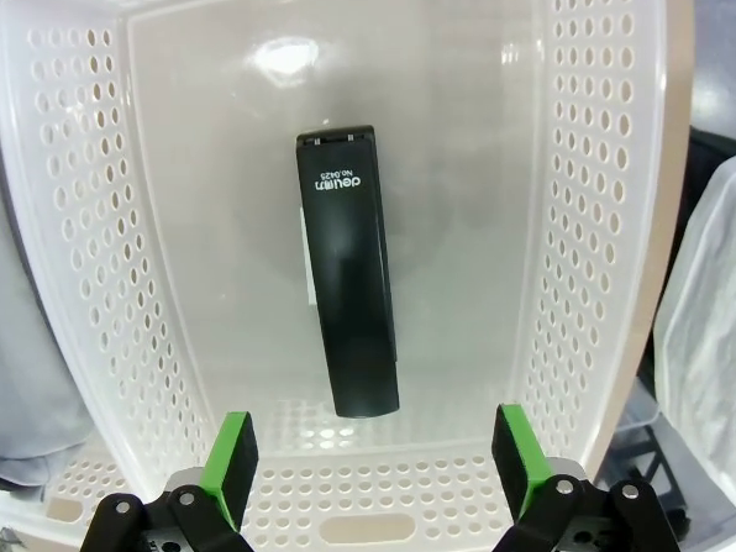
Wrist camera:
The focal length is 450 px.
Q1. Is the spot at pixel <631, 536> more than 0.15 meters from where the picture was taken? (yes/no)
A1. No.

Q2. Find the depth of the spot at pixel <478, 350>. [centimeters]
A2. 23.6

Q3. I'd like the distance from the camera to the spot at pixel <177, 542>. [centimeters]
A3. 8.4

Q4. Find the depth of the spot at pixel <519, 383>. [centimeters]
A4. 24.3

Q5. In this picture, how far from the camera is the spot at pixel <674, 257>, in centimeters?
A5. 33.2

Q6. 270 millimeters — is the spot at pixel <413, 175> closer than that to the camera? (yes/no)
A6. Yes.

